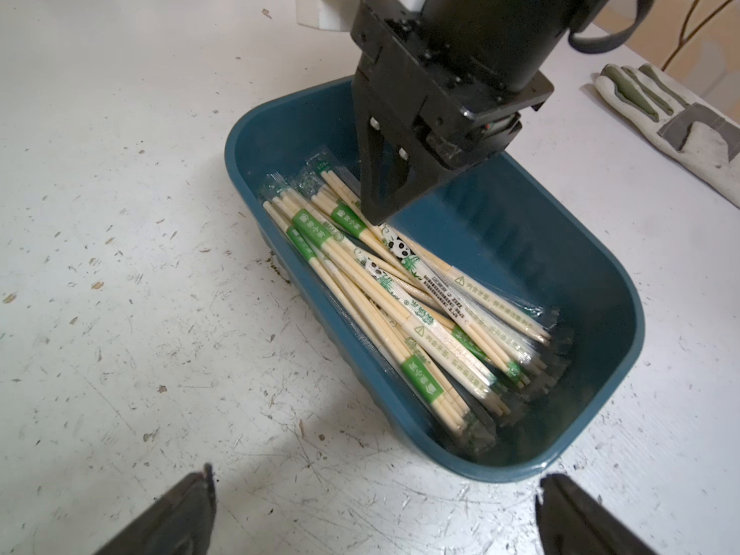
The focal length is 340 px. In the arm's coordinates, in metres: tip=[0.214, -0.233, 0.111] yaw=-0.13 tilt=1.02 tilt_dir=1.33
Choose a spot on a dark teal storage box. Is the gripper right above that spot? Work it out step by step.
Dark teal storage box: pixel (505, 232)
Spot straight below the gripper: (347, 501)
Offset right in the picture ≈ 0.112 m
Offset up in the picture ≈ 0.168 m
Picture right, in the arm's axes = (cos(yaw), sin(yaw)) = (cos(-0.13), sin(-0.13)) = (0.992, -0.130)
Picture up, in the arm's axes = (-sin(yaw), cos(yaw)) = (0.130, 0.992)
Move = offset right * picture right + offset up * picture up = 0.112 * (0.992, -0.130) + 0.168 * (0.130, 0.992) = (0.133, 0.152) m
Goal = tip + move = (0.214, -0.233) + (0.133, 0.152) = (0.347, -0.081) m
Length of the move = sqrt(0.133^2 + 0.152^2) = 0.202 m
Lined up (within 0.02 m)? 0.202 >= 0.02, so no
